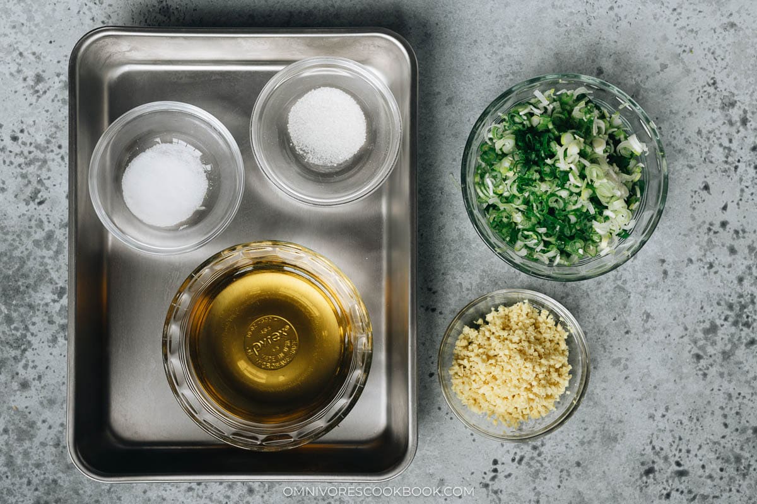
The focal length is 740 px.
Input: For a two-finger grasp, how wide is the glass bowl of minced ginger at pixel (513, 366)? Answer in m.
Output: approx. 0.086 m
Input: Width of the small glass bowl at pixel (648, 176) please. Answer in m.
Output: approx. 0.114 m
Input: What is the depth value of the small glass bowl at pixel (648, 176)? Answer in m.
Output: approx. 0.411 m
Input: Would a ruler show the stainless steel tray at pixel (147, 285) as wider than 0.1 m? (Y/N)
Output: Y
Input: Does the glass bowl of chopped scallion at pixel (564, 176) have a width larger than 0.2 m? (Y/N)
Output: N
